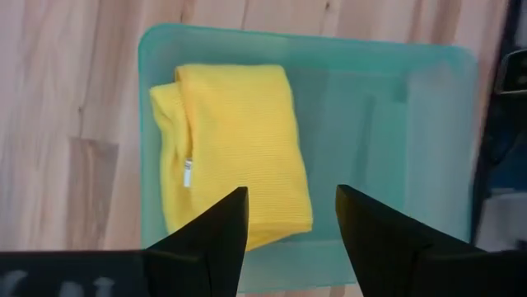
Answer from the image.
Question: From the camera's perspective, should a hand pushing the white tag at 187,161 sideways away from the gripper start on its left or right side?
Answer: right

Question: If the gripper swept sideways toward the white tag at 187,161, which of its sides, left or right, would the gripper reach first, as seen from the camera?
Answer: right

